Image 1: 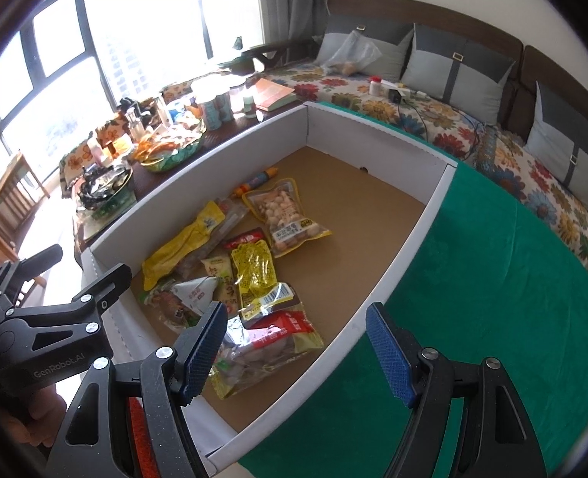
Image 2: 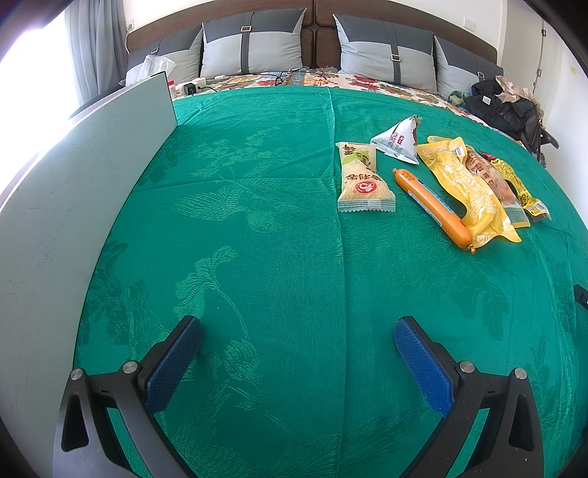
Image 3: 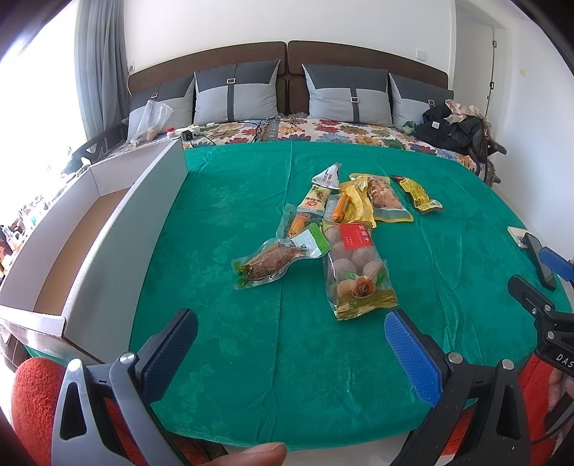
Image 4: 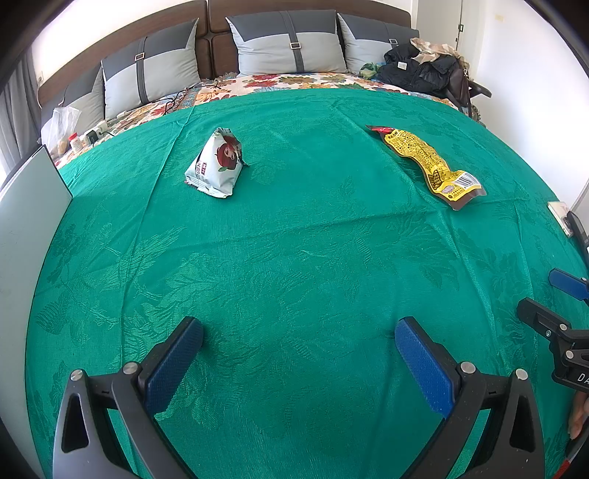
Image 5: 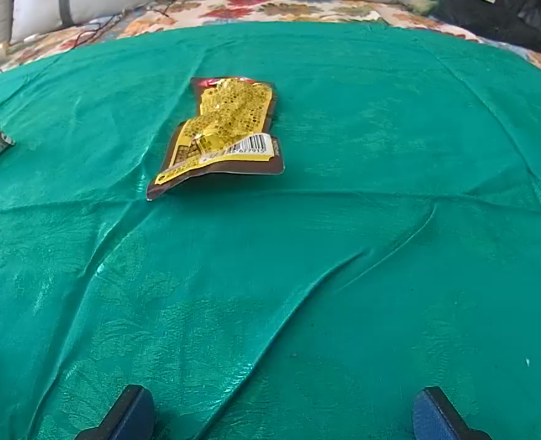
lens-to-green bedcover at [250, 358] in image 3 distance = 195 millimetres
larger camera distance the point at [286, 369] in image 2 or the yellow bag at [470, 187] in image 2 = the yellow bag at [470, 187] in image 2
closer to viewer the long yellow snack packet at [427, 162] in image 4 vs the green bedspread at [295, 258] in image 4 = the green bedspread
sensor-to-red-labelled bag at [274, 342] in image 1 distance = 200 millimetres
